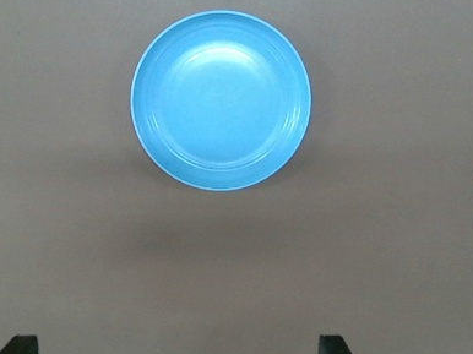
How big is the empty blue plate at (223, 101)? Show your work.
Actual size ≈ 19.8 cm
Edge pixels: (130, 100), (311, 100)
Apparent size = 311 - 130 = 181 px
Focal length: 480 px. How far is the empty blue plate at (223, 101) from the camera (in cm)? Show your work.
Distance = focal length * actual size / apparent size = 480 * 19.8 / 181 = 52.5 cm
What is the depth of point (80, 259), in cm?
58.6
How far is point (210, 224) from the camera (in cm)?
57.5
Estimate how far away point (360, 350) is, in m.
0.61
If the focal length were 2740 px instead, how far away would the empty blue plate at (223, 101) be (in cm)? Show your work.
Distance = focal length * actual size / apparent size = 2740 * 19.8 / 181 = 299.7 cm
